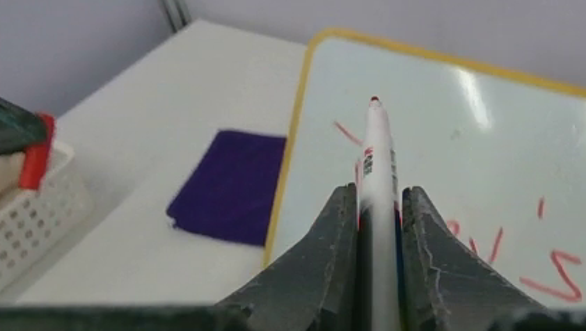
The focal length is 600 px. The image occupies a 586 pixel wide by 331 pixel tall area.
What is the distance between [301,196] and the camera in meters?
0.476

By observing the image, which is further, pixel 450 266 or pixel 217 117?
pixel 217 117

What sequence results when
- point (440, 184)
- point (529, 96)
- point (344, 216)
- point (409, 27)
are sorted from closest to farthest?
point (344, 216) → point (529, 96) → point (440, 184) → point (409, 27)

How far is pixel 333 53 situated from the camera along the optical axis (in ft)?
1.475

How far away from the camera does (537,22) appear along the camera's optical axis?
661mm

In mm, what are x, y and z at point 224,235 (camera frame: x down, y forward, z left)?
(72, 648, 67)

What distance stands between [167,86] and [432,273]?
0.830m

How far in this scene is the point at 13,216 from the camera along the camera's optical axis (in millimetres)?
652

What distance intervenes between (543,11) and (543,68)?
0.078m

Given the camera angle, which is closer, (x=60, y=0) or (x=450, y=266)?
(x=450, y=266)

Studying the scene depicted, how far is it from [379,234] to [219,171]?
58.3 cm

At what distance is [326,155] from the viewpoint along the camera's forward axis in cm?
45.8

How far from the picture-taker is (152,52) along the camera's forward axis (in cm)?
96.7

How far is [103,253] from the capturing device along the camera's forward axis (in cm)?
67.4

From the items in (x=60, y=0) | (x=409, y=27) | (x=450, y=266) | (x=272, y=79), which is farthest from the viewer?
(x=60, y=0)

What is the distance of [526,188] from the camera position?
36.3cm

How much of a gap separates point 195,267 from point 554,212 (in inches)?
15.14

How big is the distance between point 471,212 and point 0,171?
20.36 inches

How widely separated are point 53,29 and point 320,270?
36.18 inches

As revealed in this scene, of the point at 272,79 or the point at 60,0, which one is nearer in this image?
the point at 272,79

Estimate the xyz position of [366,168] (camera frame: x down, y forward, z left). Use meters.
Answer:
(0.001, 0.160, -0.020)

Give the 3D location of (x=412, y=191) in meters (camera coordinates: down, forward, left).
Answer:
(0.006, 0.139, -0.028)

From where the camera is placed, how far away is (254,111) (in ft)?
2.623
